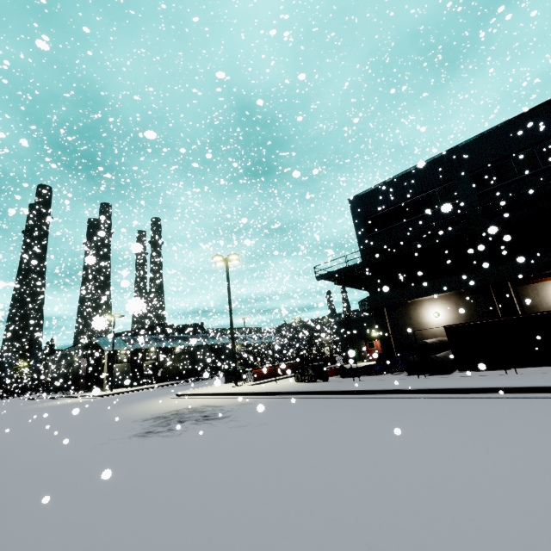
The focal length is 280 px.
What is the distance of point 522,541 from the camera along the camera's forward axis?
8.89ft

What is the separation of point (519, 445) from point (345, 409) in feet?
17.1

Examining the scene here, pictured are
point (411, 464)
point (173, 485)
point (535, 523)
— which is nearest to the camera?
point (535, 523)

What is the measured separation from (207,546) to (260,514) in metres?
0.79

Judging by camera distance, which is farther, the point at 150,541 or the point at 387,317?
the point at 387,317

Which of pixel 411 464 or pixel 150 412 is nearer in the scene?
pixel 411 464

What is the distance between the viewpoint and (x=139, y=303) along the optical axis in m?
2.38

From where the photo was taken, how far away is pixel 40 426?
14648mm

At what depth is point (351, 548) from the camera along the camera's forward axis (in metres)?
2.90

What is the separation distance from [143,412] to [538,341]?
59.6ft

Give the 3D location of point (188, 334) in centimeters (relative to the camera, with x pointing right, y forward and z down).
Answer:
(-1763, 5559, 1190)

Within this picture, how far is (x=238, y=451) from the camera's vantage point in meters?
6.50

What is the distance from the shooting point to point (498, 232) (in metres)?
18.0

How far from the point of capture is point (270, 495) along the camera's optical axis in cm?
423

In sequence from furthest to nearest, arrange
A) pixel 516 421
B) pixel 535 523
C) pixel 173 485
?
pixel 516 421 > pixel 173 485 > pixel 535 523

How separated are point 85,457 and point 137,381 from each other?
44490mm

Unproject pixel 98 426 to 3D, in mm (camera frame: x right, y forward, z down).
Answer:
(-7937, 12359, 6778)

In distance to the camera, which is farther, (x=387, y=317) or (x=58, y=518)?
(x=387, y=317)

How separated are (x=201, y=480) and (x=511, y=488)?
481 centimetres

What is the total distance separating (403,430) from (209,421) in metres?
6.97

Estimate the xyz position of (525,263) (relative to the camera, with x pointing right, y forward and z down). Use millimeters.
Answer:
(14610, 16094, -679)

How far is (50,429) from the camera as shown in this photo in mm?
13344

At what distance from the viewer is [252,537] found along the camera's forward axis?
3.29 m
